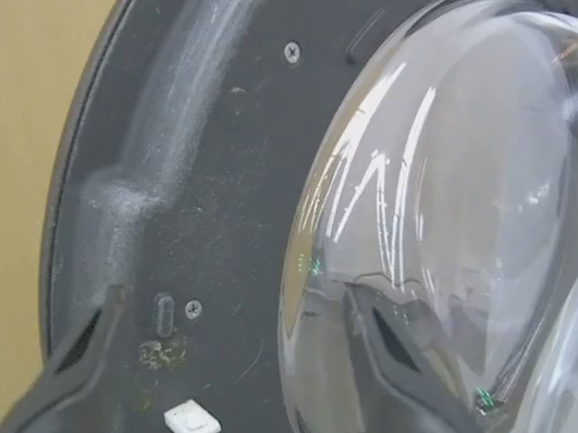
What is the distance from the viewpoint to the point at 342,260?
21.5cm

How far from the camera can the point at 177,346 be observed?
0.666 ft

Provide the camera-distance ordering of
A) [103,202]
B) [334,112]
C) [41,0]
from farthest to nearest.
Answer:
[41,0], [334,112], [103,202]

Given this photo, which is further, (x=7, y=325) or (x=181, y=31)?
(x=7, y=325)

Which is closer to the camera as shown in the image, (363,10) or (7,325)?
(363,10)

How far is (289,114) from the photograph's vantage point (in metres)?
0.220

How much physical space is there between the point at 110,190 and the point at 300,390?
124 mm

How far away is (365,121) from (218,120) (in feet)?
0.217

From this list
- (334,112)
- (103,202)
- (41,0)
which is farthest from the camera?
(41,0)

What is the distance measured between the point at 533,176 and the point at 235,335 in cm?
14.9

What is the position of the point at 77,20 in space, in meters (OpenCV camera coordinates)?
(-0.292, -0.270, 0.736)

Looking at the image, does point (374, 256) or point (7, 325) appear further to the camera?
point (7, 325)

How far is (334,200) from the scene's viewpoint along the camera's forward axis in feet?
0.730

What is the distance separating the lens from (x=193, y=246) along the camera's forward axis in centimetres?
20.0

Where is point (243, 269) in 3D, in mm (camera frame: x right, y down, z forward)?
(-19, 22, 217)

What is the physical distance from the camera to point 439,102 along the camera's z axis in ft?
0.745

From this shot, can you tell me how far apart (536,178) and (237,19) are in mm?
147

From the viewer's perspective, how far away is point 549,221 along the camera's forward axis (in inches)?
9.73

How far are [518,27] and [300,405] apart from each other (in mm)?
196

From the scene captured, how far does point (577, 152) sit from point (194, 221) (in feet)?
0.588

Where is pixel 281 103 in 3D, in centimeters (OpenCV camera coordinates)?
(-0.4, -4.4, 21.7)

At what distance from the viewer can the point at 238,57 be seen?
20.1 cm

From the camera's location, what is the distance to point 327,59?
8.98 inches
